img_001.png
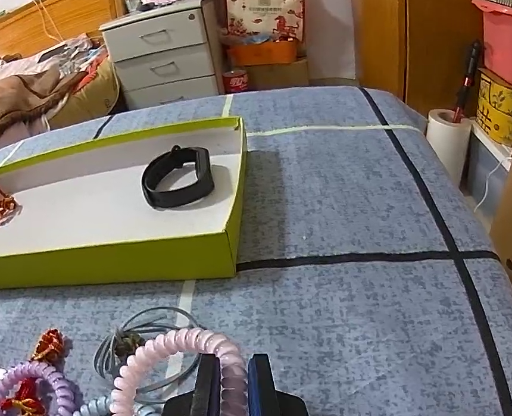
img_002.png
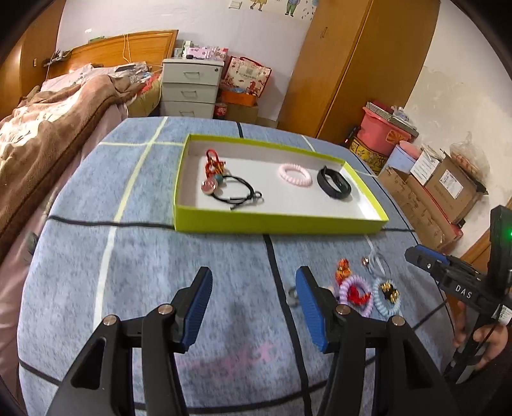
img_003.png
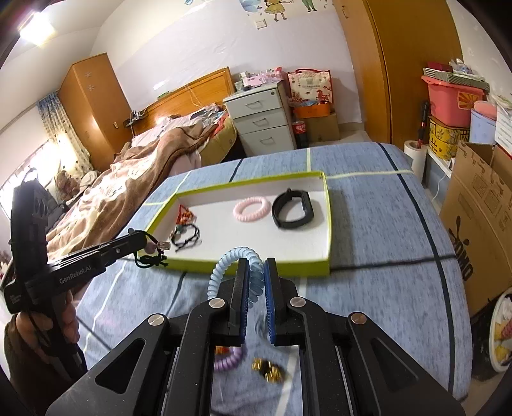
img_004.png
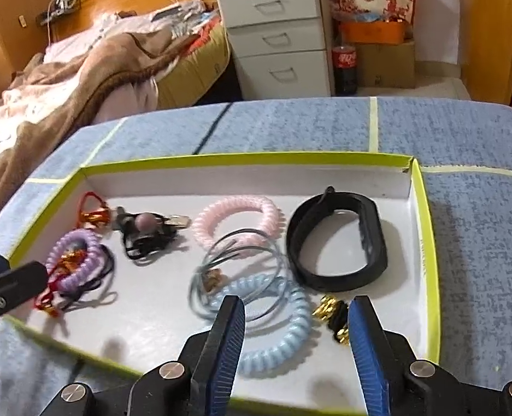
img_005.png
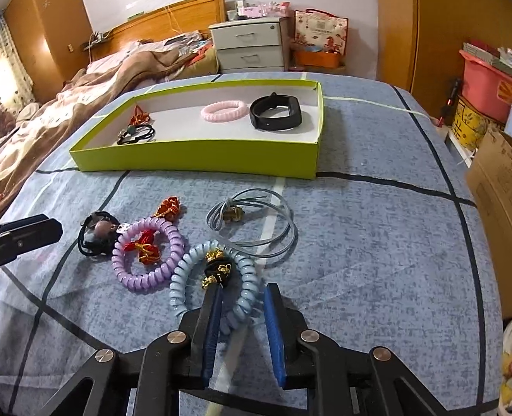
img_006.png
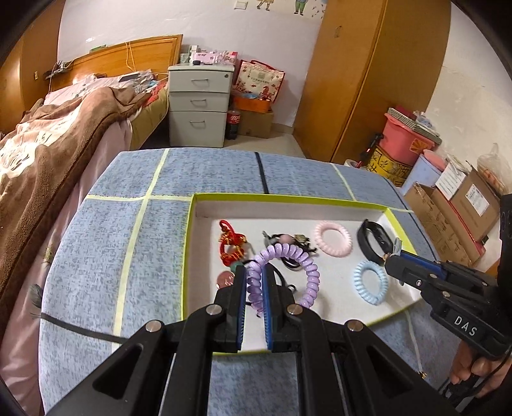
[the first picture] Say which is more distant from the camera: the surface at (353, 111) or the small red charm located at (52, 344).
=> The surface at (353, 111)
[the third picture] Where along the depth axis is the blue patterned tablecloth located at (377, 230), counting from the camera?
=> Around 196 mm
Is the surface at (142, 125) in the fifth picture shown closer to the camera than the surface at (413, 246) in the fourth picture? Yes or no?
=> No
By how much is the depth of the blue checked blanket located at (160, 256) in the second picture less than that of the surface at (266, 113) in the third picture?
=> 1061 mm
